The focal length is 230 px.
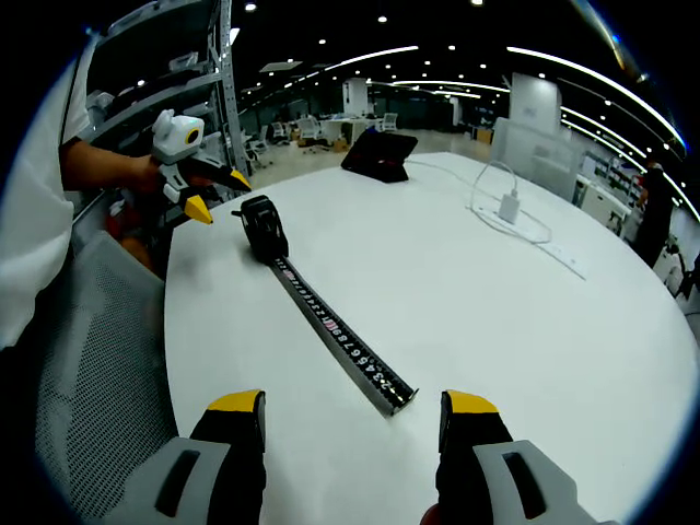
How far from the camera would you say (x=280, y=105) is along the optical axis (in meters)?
4.30

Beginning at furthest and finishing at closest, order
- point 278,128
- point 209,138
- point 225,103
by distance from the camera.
1. point 278,128
2. point 209,138
3. point 225,103

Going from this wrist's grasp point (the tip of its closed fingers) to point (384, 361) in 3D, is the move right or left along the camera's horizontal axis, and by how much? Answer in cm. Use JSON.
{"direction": "right", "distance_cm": 2.4}

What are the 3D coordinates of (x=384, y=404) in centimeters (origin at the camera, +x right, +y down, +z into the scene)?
(2.5, 10.2, 16.6)

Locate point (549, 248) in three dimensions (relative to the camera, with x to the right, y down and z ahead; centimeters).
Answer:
(38.6, -5.7, 33.1)

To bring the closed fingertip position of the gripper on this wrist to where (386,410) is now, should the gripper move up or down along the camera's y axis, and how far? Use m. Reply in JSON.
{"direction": "down", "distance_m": 0.045}

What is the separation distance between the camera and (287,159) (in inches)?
140.00

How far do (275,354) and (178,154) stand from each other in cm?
31.3

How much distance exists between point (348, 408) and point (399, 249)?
226 millimetres

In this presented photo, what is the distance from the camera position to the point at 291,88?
161.73 inches

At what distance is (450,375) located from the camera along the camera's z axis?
0.595 ft

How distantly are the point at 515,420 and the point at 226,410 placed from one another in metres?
0.22

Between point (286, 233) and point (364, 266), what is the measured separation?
0.16 meters

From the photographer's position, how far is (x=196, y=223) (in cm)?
46.2

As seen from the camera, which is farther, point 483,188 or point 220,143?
point 220,143

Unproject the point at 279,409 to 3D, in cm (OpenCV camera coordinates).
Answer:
(-6.1, 10.9, 16.3)

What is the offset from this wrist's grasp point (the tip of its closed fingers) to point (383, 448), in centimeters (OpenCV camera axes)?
(1.9, 6.7, 1.3)

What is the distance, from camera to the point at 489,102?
3.57 meters

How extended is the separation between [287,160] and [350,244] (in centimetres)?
390.8

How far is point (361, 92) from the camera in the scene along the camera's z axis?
433.1 cm

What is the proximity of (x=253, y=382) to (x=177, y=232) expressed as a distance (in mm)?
475

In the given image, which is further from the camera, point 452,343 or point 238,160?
point 238,160

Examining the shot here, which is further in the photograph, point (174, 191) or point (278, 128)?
point (278, 128)

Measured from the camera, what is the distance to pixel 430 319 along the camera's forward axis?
9.05 inches

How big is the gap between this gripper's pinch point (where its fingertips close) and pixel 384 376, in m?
0.05

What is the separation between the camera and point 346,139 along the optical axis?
12.517ft

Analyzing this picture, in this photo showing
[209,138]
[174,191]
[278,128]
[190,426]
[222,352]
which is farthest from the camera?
[278,128]
